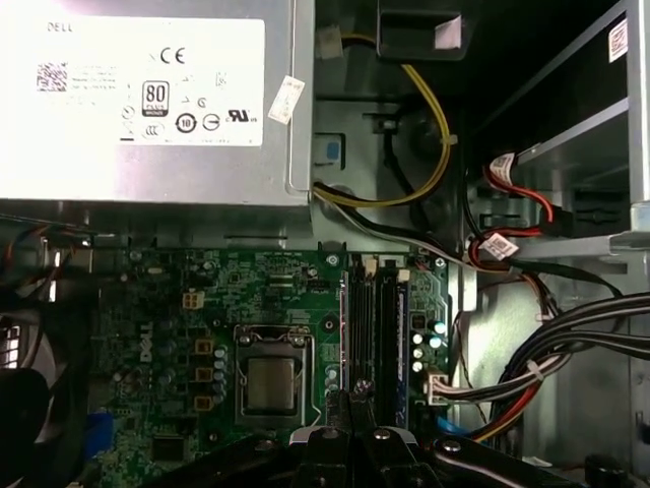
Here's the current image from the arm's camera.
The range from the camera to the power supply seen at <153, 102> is 13 cm.
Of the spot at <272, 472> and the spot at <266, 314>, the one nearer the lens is the spot at <272, 472>.
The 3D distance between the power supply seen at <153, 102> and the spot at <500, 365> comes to 27 cm.
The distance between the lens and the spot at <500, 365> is 29 cm.
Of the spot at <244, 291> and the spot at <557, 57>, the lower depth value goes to the spot at <557, 57>.
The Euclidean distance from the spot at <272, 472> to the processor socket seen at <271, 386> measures 16 cm.
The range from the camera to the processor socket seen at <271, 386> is 26 cm.
